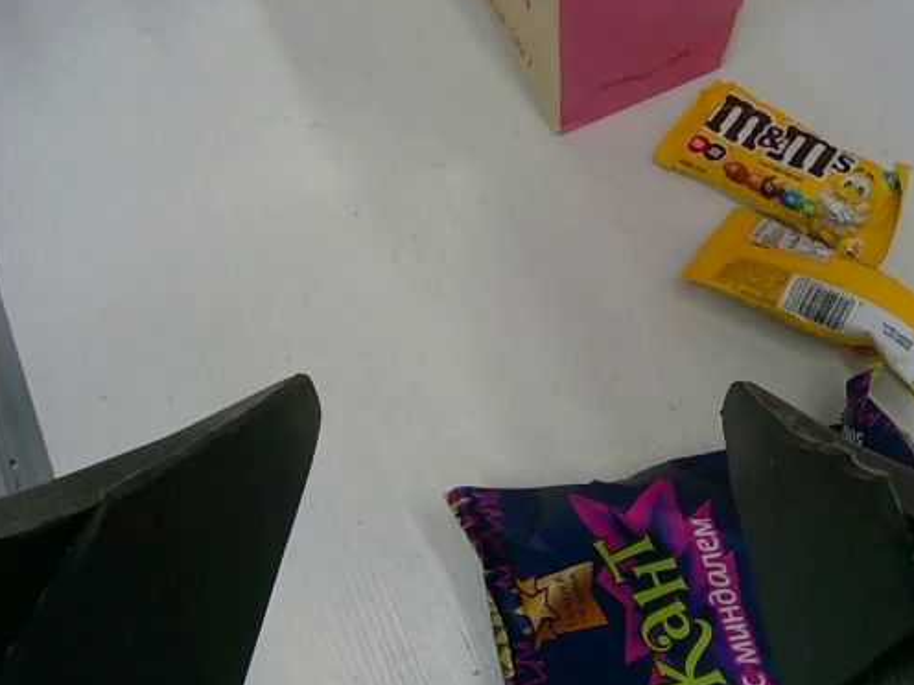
approach-axis distance from fingertips to the yellow printed-face-up packet near (736, 142): 24.2 centimeters
the yellow printed-face-up packet near (736, 142) left/right of gripper: Right
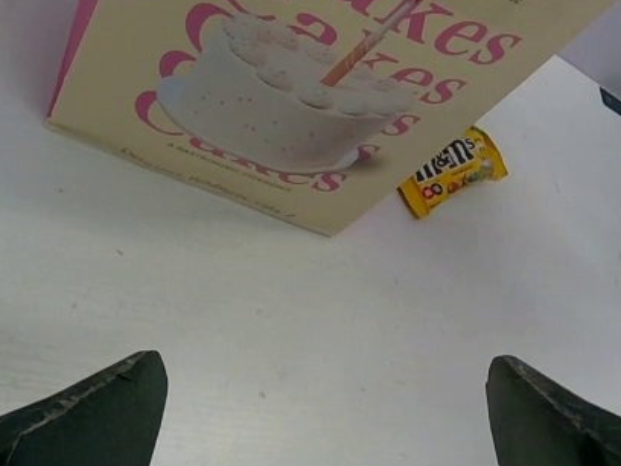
approach-axis distance from fingertips to the bag near (283, 69): 19.0 centimeters
the bag near (283, 69) left/right of gripper: Left
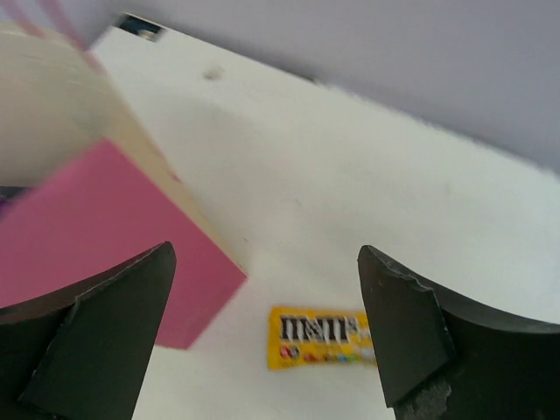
approach-axis distance from fingertips to the yellow printed-face-up packet near (306, 336): 4.4 centimeters
the yellow printed-face-up packet near (306, 336) left/right of gripper: Right
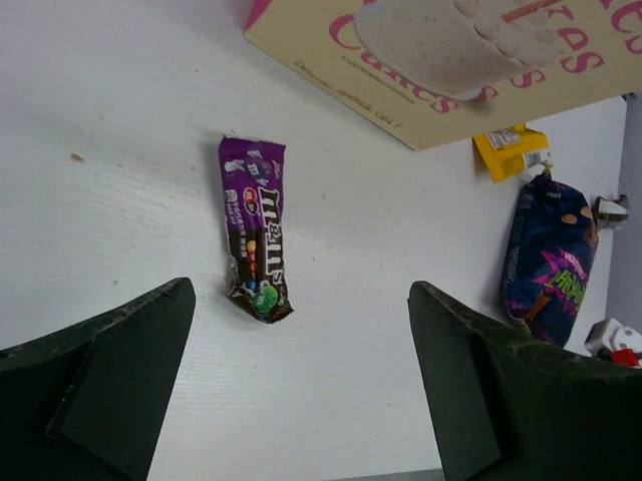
approach-axis distance from fingertips to the yellow packet near (516, 149): 30.5 centimeters
the yellow packet near (516, 149) left/right of gripper: Right
